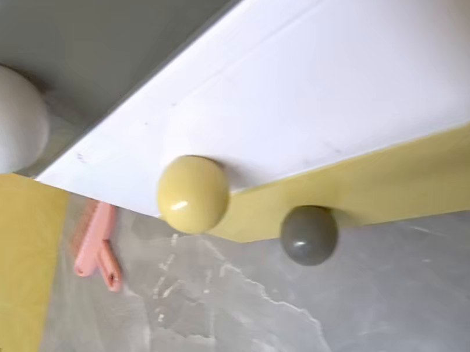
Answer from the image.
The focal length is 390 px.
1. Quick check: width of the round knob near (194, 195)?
1.1 inches
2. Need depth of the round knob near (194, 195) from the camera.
5.9 inches
